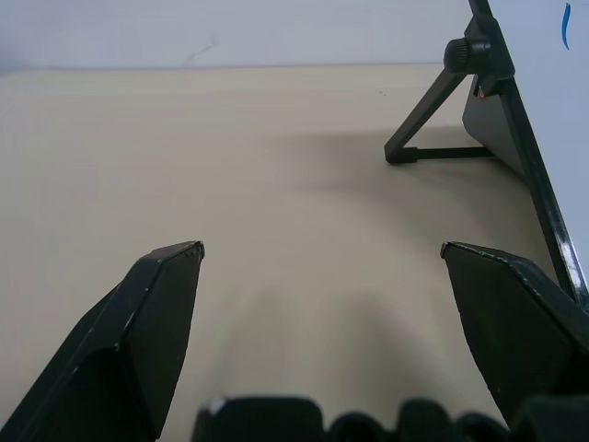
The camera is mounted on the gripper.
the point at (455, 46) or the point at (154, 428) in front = point at (154, 428)
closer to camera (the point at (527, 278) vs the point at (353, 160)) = point at (527, 278)
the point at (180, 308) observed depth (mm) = 82
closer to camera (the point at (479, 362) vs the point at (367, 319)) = point at (479, 362)
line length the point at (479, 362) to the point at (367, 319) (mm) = 47
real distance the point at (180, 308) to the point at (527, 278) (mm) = 73
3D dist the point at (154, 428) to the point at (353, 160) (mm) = 204
